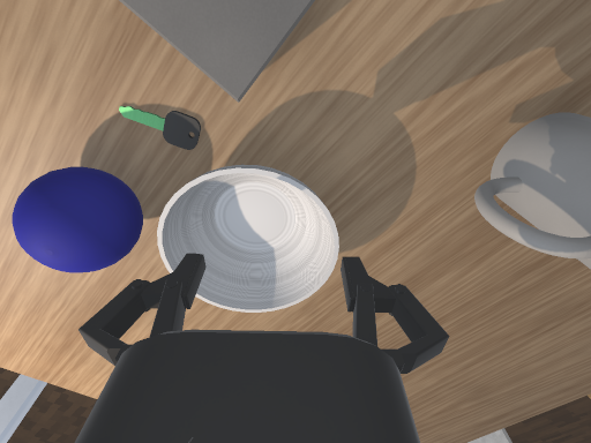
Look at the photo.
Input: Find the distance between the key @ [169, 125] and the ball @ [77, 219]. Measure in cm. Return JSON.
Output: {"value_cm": 7.6}
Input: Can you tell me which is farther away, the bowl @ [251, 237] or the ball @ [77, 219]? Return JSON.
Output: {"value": "bowl"}
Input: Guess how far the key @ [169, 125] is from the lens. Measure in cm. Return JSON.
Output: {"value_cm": 18.9}
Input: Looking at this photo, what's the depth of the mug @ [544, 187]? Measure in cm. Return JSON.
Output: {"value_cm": 17.1}
